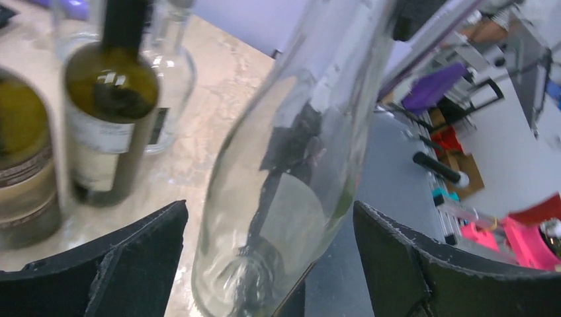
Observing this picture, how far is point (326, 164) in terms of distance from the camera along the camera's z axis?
0.376ft

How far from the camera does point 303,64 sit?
4.05 inches

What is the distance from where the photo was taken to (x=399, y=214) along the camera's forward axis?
639 millimetres

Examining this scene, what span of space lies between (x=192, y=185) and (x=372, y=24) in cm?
39.2

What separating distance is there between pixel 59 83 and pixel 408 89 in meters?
0.904

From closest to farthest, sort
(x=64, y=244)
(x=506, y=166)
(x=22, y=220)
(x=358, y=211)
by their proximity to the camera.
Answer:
(x=358, y=211)
(x=22, y=220)
(x=64, y=244)
(x=506, y=166)

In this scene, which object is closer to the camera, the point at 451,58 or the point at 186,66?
the point at 186,66

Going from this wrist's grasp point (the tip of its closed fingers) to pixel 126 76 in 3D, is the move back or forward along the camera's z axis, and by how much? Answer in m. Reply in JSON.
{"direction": "forward", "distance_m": 0.071}

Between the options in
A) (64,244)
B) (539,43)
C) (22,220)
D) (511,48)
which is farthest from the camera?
(511,48)

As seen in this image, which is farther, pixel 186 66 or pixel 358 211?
pixel 186 66

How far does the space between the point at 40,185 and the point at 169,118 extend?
0.550 ft

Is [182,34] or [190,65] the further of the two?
[190,65]

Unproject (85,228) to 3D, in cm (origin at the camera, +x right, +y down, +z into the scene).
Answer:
(-23.6, 8.0, 33.3)

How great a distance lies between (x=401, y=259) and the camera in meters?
0.091

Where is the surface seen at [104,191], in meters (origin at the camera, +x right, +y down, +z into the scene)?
(-0.203, 0.034, 0.318)

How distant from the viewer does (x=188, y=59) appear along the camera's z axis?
35.1 cm

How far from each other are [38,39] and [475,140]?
280.8cm

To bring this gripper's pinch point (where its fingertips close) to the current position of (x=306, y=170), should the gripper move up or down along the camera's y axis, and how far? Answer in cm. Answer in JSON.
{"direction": "up", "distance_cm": 2.1}

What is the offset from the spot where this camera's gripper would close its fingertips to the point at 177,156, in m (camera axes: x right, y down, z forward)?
(-0.162, -0.032, 0.300)

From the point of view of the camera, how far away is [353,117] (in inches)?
4.19

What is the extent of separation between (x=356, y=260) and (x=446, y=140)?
2512mm

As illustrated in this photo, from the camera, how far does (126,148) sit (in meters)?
0.269

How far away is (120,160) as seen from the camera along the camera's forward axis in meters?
0.280

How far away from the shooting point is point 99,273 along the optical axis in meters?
0.076

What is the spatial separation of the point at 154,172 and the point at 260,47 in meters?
0.481

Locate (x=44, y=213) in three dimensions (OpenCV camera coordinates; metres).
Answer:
(-0.226, 0.050, 0.264)

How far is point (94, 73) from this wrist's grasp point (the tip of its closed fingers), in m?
0.174
